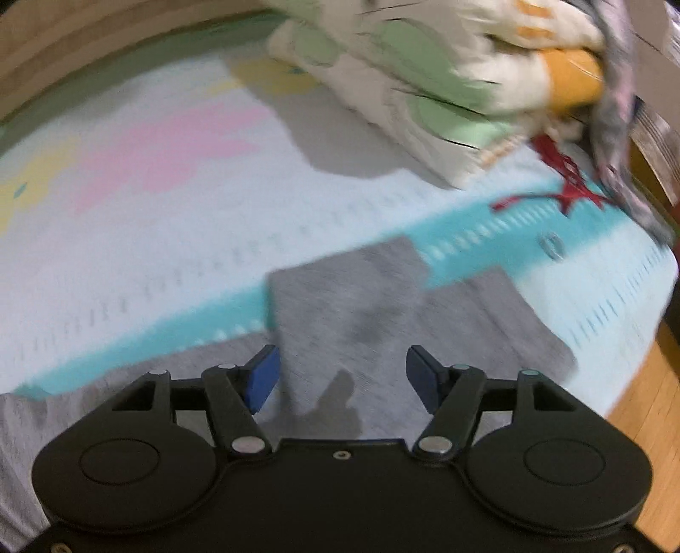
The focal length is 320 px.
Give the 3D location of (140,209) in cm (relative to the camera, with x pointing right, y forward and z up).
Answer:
(-25.6, 33.0, 9.6)

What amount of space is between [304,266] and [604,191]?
54.0 cm

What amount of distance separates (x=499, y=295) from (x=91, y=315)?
418 mm

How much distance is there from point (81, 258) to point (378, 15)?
1.502 feet

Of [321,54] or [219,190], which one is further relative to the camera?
[321,54]

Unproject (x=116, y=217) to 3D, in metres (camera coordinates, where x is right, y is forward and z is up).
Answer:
(-0.293, 0.323, 0.089)

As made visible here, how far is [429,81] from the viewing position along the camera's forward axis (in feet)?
0.94

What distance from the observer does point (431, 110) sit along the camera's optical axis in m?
0.32

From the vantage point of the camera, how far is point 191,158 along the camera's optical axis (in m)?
0.38

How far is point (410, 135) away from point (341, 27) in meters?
0.20

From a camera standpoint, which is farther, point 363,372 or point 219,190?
point 219,190

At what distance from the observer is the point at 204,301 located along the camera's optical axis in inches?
10.80

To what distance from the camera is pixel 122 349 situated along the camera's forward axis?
24.2 centimetres

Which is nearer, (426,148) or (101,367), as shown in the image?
(101,367)

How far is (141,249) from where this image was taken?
11.81 inches

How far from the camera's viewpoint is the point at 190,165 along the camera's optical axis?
374 millimetres

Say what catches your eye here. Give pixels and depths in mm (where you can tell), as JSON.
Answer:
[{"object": "pants", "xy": [383, 315], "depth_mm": 267}, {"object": "wooden floor", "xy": [638, 404]}, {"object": "red ribbon", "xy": [575, 191], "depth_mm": 392}]

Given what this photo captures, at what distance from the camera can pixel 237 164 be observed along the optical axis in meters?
0.38
